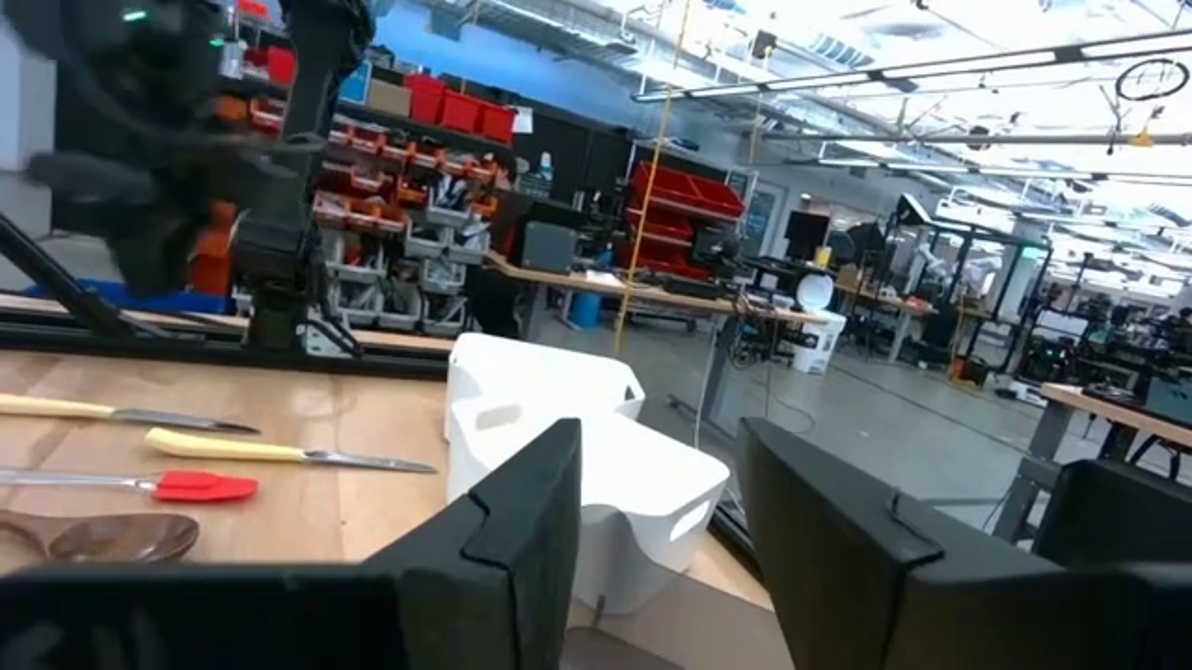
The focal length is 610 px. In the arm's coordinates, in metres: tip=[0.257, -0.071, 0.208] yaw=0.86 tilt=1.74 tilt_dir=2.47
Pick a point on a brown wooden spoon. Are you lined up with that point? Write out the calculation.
Brown wooden spoon: at (114, 538)
Spot straight below the gripper: below the image
Gap right in the image ≈ -0.247 m
Gap up in the image ≈ 0.201 m
Image right, in the arm's axes = (cos(yaw), sin(yaw)) = (cos(0.86), sin(0.86)) = (0.652, 0.758)
Image up, in the arm's axes = (-sin(yaw), cos(yaw)) = (-0.758, 0.652)
Move = gap right × image right + gap up × image up = -0.247 × (0.652, 0.758) + 0.201 × (-0.758, 0.652) = (-0.313, -0.056) m
Target = tip + move = (0.257, -0.071) + (-0.313, -0.056) = (-0.056, -0.127) m
Length of the move = √((-0.313)² + (-0.056)²) = 0.318 m
Lined up (within 0.02 m)? 0.318 ≥ 0.02, so no
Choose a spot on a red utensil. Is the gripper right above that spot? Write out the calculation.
Red utensil: at (179, 484)
Spot straight below the gripper: below the image
Gap right in the image ≈ -0.264 m
Gap up in the image ≈ 0.279 m
Image right, in the arm's axes = (cos(yaw), sin(yaw)) = (cos(0.86), sin(0.86)) = (0.652, 0.758)
Image up, in the arm's axes = (-sin(yaw), cos(yaw)) = (-0.758, 0.652)
Move = gap right × image right + gap up × image up = -0.264 × (0.652, 0.758) + 0.279 × (-0.758, 0.652) = (-0.384, -0.018) m
Target = tip + move = (0.257, -0.071) + (-0.384, -0.018) = (-0.127, -0.089) m
Length of the move = √((-0.384)² + (-0.018)²) = 0.384 m
Lined up (within 0.02 m)? 0.384 ≥ 0.02, so no
